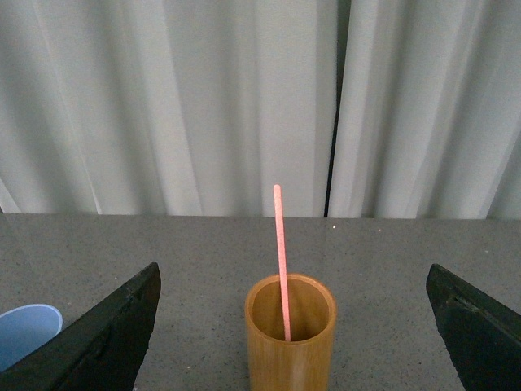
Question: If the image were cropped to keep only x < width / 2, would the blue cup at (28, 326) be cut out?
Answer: no

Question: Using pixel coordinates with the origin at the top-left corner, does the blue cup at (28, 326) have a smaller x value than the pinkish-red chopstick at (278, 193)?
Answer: yes

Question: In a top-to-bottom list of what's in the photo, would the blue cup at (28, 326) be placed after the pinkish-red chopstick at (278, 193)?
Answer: yes

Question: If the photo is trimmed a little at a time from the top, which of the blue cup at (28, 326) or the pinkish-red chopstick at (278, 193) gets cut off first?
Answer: the pinkish-red chopstick

